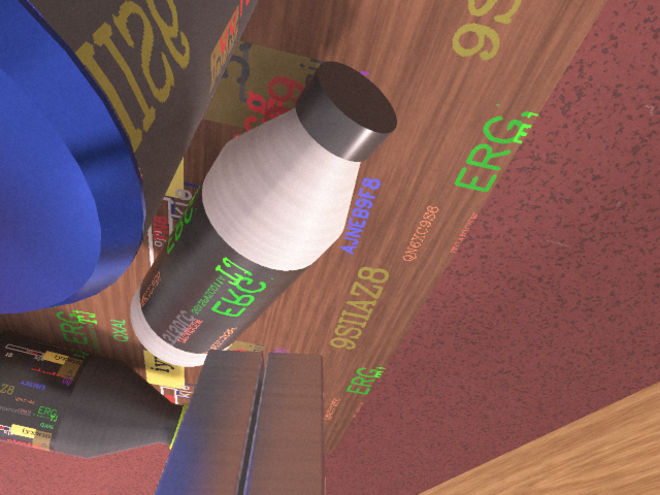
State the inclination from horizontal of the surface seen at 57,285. ~0 deg
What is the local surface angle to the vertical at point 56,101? ~45 deg
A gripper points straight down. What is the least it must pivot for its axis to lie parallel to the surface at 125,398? ~3 deg
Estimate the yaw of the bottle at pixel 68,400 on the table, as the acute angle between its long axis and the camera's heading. ~72 deg
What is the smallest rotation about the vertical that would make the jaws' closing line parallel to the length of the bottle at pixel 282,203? ~59 deg
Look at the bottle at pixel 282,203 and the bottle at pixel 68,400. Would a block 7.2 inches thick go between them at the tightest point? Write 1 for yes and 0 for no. 0
